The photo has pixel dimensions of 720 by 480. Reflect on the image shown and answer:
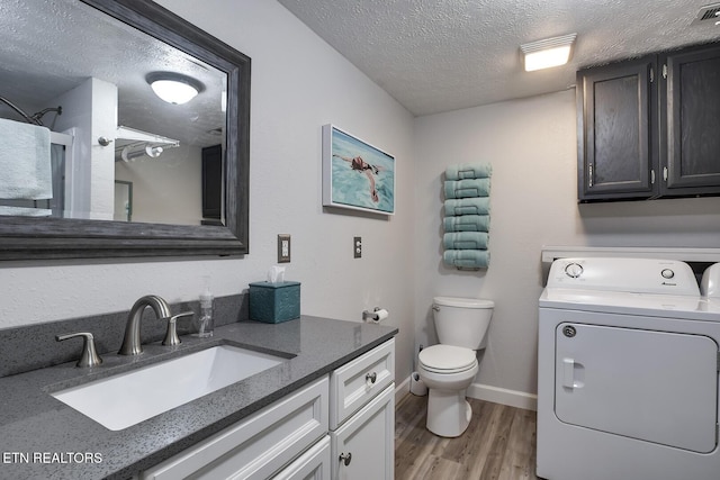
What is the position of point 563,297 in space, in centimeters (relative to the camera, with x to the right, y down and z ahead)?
(106, 30, 183)

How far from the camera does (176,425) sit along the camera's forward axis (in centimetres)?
62

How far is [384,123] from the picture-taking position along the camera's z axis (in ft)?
8.01

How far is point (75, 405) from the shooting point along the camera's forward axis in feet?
2.58

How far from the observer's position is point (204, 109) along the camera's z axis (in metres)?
1.25

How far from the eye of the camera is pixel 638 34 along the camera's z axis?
5.74ft

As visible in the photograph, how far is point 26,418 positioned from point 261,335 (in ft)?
2.01

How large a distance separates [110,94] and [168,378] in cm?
82

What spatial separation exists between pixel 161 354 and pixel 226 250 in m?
0.43

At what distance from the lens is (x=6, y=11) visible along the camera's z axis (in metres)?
0.80

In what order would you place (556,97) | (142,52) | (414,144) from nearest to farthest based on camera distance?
(142,52), (556,97), (414,144)

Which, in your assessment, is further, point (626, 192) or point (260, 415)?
point (626, 192)

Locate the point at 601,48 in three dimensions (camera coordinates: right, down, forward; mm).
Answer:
(1302, -1032, 1888)

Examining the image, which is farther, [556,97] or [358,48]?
[556,97]

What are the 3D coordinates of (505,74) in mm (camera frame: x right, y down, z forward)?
(908, -1031, 2180)

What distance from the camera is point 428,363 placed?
211 cm

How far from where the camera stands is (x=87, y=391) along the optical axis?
2.66 ft

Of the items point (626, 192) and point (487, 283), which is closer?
point (626, 192)

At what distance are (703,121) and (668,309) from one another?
105cm

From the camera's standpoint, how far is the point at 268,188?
58.4 inches

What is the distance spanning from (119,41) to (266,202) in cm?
69

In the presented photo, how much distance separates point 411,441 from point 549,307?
1146 millimetres

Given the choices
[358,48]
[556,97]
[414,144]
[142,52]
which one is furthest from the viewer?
[414,144]
